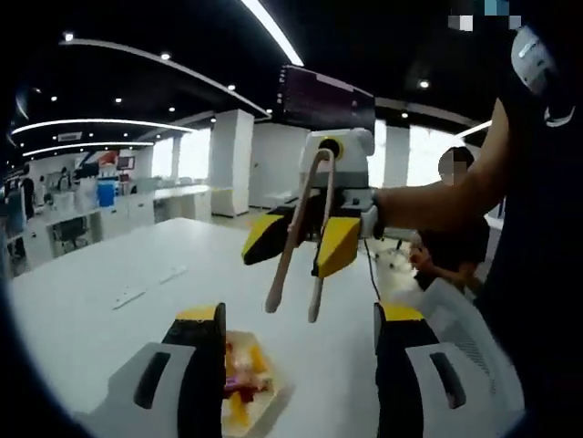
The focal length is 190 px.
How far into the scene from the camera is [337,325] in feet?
1.198

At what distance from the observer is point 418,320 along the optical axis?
0.247 feet

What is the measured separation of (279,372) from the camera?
9.53 inches

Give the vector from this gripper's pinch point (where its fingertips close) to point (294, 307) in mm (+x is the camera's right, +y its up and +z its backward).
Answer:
(-7, -151, -302)

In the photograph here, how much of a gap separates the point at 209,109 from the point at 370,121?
450.3 centimetres

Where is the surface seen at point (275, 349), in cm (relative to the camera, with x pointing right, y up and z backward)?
(-4.2, -23.1, -29.4)

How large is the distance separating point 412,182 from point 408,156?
614mm

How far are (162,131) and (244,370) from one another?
6.504 metres

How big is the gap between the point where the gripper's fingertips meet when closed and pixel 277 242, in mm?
39

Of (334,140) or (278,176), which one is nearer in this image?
(334,140)

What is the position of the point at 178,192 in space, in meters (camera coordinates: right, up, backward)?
(-2.052, 0.513, -2.826)

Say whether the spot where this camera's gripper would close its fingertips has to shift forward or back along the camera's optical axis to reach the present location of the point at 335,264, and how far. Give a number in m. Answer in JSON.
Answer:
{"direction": "back", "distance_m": 0.026}

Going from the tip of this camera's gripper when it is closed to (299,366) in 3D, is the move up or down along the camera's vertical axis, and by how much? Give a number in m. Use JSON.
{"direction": "down", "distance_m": 0.192}

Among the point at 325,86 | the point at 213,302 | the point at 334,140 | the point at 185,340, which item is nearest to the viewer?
the point at 185,340

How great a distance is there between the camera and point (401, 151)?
3.866 meters

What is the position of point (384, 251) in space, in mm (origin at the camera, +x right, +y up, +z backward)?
(1289, -438, -2655)

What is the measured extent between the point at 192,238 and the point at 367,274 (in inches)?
29.84

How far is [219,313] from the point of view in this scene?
0.091m

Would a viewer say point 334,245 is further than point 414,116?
No

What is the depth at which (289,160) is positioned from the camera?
180.39 inches

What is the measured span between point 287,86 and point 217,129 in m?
3.993

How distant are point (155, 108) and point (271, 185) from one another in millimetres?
3790

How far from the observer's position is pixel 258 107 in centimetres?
381.9

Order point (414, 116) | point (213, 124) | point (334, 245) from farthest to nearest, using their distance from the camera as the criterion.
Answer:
point (213, 124), point (414, 116), point (334, 245)

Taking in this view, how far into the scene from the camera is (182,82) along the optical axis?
2437mm

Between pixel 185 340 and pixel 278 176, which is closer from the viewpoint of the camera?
pixel 185 340

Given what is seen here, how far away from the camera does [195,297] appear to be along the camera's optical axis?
1.337ft
